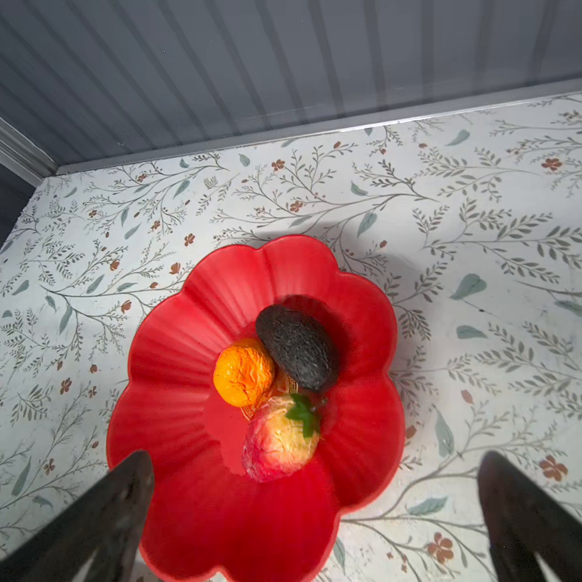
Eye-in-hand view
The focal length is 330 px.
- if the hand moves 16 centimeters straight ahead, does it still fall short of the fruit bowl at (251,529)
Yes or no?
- no
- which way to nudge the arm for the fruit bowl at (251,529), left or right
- left
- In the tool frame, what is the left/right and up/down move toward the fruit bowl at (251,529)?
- left by 4.5 centimeters, then down by 16.7 centimeters
